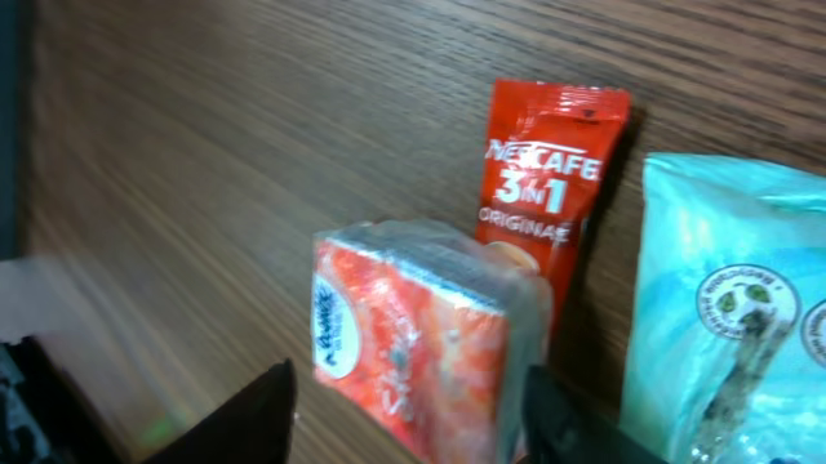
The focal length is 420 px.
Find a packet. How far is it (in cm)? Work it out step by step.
Pixel: (558, 121)
Edges: (482, 184), (594, 199)
Size in pixels = √((594 - 482)² + (199 - 184)²) = 113 px
Real size ≈ 2.9 cm
Distance from the camera = focal length · real size / size in pixels = 420 · 2.9 / 113 = 10.8 cm
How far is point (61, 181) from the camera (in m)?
0.28
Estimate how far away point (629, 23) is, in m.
0.10
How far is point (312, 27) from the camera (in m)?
0.15
